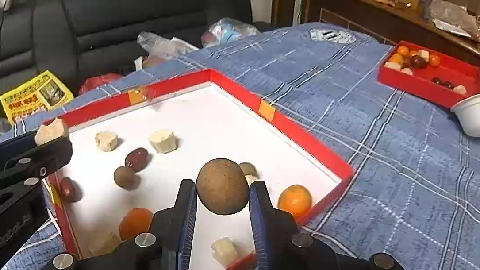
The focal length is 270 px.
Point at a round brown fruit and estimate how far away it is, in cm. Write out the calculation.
Pixel: (223, 190)
Edges: (211, 159), (231, 213)
Span in the image = √((231 − 211)² + (213 − 159)²) = 58 px
True span ≈ 2.5 cm
Depth = focal length × true span / span in the image = 270 × 2.5 / 58 = 11.6 cm
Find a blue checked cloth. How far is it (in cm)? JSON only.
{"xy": [410, 180], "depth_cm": 26.3}
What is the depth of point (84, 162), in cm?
27.8
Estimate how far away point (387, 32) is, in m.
0.787
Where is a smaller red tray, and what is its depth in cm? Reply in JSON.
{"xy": [451, 70], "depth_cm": 48.9}
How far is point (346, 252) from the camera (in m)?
0.201
